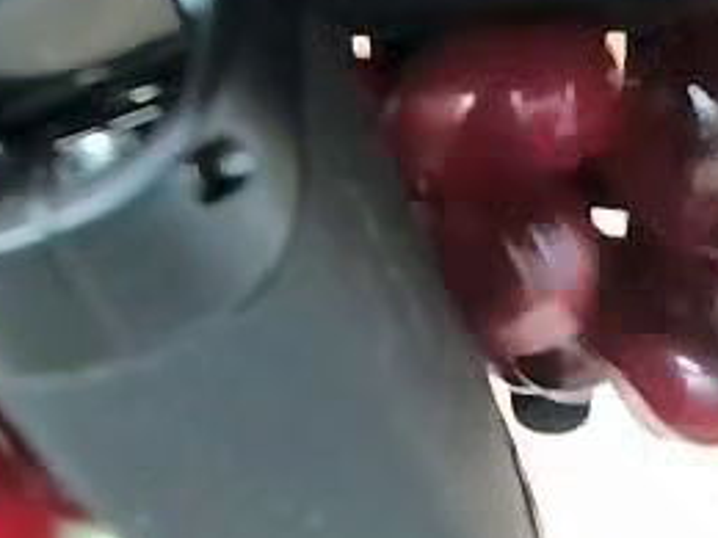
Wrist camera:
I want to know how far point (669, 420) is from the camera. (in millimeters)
about 88 mm

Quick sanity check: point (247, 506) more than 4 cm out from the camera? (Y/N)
Y

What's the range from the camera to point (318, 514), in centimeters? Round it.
about 7 cm

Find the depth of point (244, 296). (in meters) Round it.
about 0.06 m

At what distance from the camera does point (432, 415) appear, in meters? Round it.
about 0.07 m

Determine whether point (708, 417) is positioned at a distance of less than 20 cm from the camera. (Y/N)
Y

